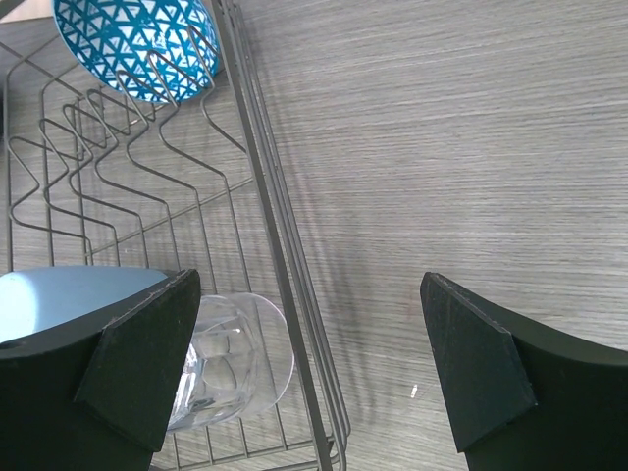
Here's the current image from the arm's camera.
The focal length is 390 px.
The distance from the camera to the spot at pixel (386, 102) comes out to 29 cm.
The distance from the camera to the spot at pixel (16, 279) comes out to 22 cm.
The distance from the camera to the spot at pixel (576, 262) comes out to 22 cm.
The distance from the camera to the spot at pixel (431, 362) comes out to 24 cm.
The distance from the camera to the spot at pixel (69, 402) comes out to 7 cm.
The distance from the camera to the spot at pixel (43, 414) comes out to 7 cm.
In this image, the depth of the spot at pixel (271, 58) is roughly 34 cm.
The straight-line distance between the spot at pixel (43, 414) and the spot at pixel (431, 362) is 22 cm.
